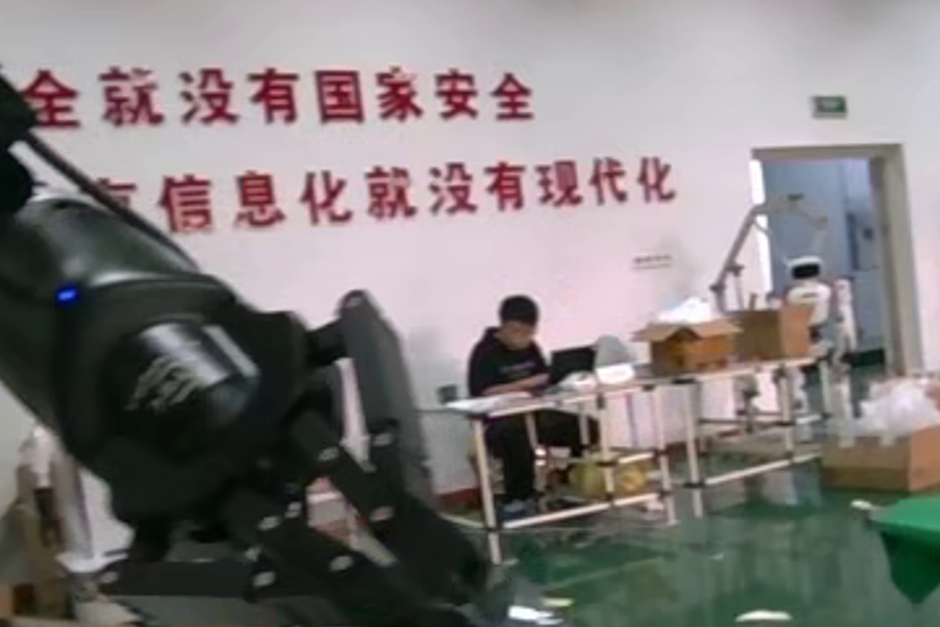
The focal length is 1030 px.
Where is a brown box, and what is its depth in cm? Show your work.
Location: (771, 330)
Opposite edges: (740, 331), (808, 331)
Size in the image = 808 − 740 = 68 px
Physical size ≈ 33.0 cm
Depth = focal length × physical size ÷ size in the image = 1030 × 33.0 ÷ 68 = 499.9 cm
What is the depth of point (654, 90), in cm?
604.4
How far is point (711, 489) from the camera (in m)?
5.325
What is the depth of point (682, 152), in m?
6.130
